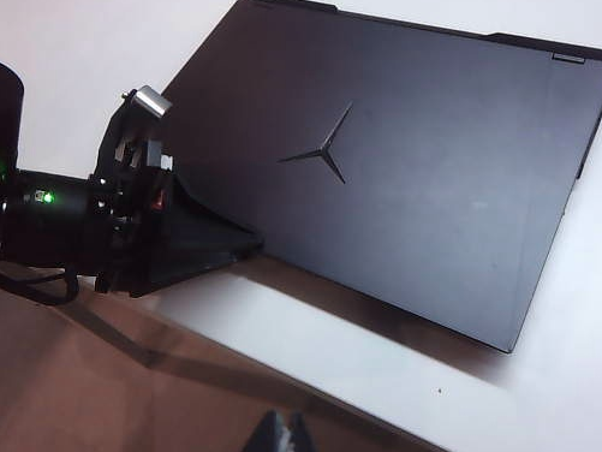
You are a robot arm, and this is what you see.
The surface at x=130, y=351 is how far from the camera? 50in, roughly.
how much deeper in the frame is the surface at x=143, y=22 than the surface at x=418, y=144 About 9in.
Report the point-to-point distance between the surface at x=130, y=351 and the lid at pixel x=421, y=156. My estimate is 41in.
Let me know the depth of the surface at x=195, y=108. I'd estimate 19in.
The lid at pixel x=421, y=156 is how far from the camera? It's 16in away.
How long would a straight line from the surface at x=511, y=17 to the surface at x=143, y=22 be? That's roughly 16in.
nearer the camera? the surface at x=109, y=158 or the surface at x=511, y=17 The nearer one is the surface at x=109, y=158.
